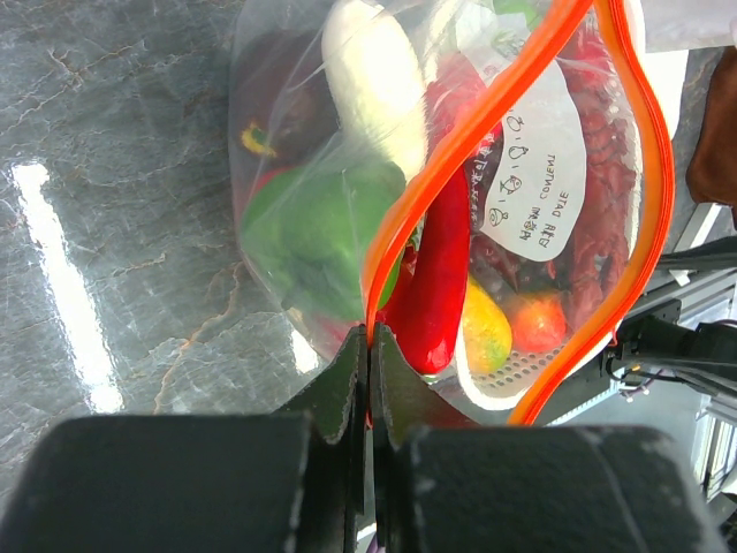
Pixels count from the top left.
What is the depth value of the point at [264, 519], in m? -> 0.029 m.
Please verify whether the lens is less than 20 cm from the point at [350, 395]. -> Yes.
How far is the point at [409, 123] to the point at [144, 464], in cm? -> 22.4 cm.
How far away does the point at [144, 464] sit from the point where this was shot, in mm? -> 32 mm.
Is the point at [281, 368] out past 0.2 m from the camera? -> Yes.
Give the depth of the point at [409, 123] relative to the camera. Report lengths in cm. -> 23.3 cm.
